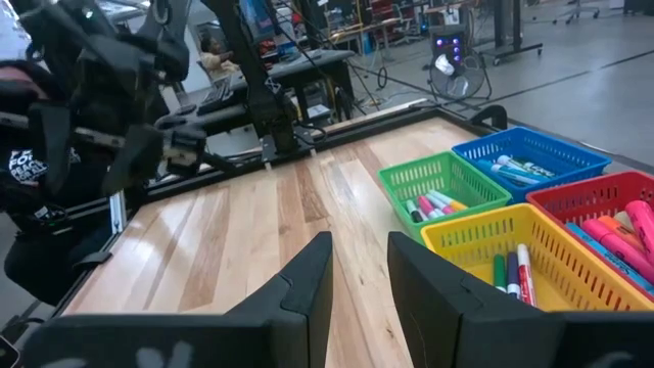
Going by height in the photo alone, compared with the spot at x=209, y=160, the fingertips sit lower.
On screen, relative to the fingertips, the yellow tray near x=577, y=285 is lower.
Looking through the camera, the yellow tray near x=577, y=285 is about 26.9 centimetres away.
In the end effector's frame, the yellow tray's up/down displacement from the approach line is 11.6 centimetres down.
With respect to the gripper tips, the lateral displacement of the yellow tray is 19.5 centimetres right.
